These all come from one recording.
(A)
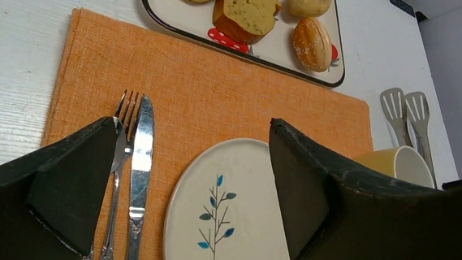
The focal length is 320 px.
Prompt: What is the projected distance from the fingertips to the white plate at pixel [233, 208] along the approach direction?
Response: 3.6 cm

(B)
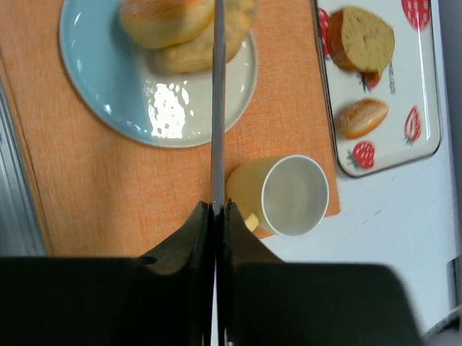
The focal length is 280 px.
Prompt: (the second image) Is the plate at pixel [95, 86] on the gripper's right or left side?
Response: left

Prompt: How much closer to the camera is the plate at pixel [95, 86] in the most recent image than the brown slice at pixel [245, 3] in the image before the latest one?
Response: 15.8 cm

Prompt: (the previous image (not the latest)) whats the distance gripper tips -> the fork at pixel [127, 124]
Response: 17.7 cm

